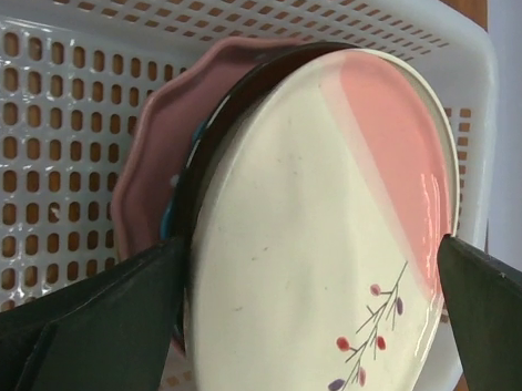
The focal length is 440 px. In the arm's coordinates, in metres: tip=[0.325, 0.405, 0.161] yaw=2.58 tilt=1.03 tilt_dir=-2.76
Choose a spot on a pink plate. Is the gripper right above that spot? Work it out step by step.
Pink plate: at (152, 176)
Spot straight below the gripper: (253, 232)
Offset right in the image ≈ -0.012 m
Offset up in the image ≈ 0.019 m
Image right, in the arm's axes = (cos(yaw), sin(yaw)) = (cos(2.58), sin(2.58)) = (-0.846, 0.533)
Image up, in the arm's axes = (-sin(yaw), cos(yaw)) = (-0.533, -0.846)
Move = offset right * image right + offset up * image up = -0.012 * (-0.846, 0.533) + 0.019 * (-0.533, -0.846) = (0.000, -0.022) m
Goal = tip + move = (0.325, 0.405) + (0.000, -0.022) = (0.325, 0.383) m
Length of the move = sqrt(0.000^2 + (-0.022)^2) = 0.022 m
Lined up (within 0.02 m)? 0.022 >= 0.02, so no
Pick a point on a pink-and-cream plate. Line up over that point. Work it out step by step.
Pink-and-cream plate: at (318, 287)
Spot straight below the gripper: (253, 232)
Offset right in the image ≈ 0.040 m
Offset up in the image ≈ -0.033 m
Image right, in the arm's axes = (cos(yaw), sin(yaw)) = (cos(2.58), sin(2.58)) = (-0.846, 0.533)
Image up, in the arm's axes = (-sin(yaw), cos(yaw)) = (-0.533, -0.846)
Move = offset right * image right + offset up * image up = 0.040 * (-0.846, 0.533) + (-0.033) * (-0.533, -0.846) = (-0.016, 0.049) m
Goal = tip + move = (0.325, 0.405) + (-0.016, 0.049) = (0.309, 0.454) m
Length of the move = sqrt((-0.016)^2 + 0.049^2) = 0.052 m
Lined up to begin with (within 0.02 m)? 0.052 >= 0.02, so no
